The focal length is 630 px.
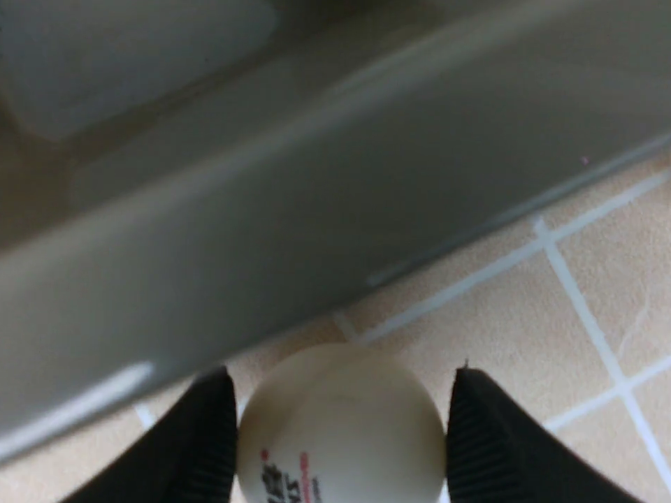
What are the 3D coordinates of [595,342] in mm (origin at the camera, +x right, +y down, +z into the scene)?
(58, 20, 142)

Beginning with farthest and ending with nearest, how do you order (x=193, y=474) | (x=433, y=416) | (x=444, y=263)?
(x=444, y=263), (x=433, y=416), (x=193, y=474)

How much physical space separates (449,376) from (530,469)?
60mm

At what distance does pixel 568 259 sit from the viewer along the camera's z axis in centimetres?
13.9

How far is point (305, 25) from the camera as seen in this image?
0.126 metres

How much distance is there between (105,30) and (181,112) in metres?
0.021

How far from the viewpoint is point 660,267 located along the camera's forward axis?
0.464ft

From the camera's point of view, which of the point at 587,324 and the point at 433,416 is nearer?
the point at 433,416

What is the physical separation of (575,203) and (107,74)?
10.0cm

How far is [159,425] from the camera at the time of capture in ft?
0.303

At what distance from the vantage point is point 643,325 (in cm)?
14.3

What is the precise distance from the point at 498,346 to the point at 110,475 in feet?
0.292

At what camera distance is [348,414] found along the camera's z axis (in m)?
0.104

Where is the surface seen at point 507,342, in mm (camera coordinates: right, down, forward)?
(38, 20, 140)

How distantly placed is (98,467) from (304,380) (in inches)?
2.30

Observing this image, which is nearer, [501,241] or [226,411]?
[226,411]

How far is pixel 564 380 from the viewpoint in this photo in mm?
143

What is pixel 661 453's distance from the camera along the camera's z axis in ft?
0.484

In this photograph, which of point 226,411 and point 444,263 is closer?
point 226,411

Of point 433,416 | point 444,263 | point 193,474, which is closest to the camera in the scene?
point 193,474

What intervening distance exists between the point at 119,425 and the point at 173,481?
0.064m

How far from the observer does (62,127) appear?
4.92 inches

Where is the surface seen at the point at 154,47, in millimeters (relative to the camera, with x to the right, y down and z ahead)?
(-36, -40, 124)
